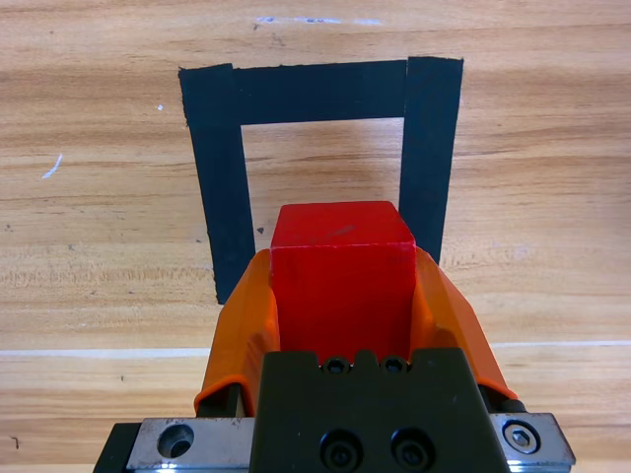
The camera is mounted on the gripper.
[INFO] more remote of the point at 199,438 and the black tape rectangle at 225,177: the black tape rectangle at 225,177
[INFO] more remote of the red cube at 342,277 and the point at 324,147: the point at 324,147
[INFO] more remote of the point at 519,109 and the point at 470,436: the point at 519,109
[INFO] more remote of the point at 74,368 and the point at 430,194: the point at 74,368
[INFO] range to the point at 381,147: 15.1 cm
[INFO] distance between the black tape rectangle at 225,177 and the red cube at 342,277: 7.4 cm
